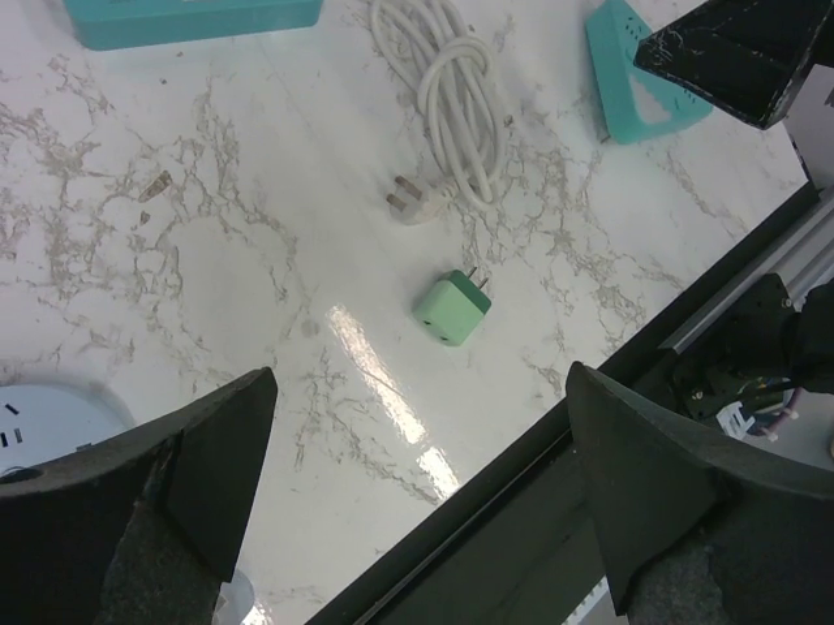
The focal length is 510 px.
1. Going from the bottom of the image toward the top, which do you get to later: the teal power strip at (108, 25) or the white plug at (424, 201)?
the teal power strip
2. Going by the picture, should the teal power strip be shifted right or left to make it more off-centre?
left
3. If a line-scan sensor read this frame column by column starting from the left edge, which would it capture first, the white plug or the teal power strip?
the teal power strip
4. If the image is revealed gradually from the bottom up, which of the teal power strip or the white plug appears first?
the white plug
